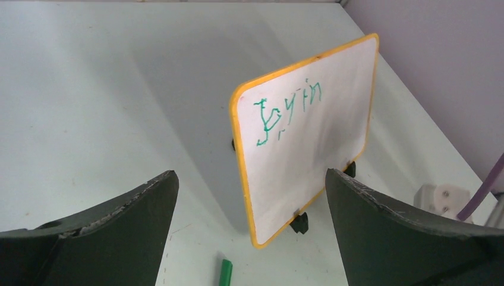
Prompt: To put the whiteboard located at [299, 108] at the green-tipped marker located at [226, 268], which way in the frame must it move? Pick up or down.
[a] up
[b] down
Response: [b]

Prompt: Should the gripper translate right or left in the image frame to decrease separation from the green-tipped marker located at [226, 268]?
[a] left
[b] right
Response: [a]

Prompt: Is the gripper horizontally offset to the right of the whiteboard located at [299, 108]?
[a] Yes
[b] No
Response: [b]

